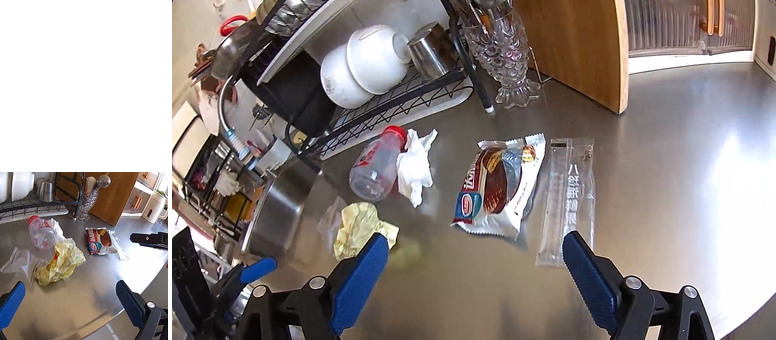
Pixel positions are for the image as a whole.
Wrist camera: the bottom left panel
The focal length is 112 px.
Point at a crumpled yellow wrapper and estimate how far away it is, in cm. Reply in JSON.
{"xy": [61, 263], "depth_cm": 20.2}
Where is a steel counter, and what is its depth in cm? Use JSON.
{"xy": [71, 311], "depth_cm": 18.7}
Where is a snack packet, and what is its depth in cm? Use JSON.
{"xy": [99, 241], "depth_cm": 31.5}
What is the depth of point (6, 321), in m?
0.062
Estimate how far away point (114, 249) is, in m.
0.307
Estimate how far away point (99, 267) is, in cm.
27.8
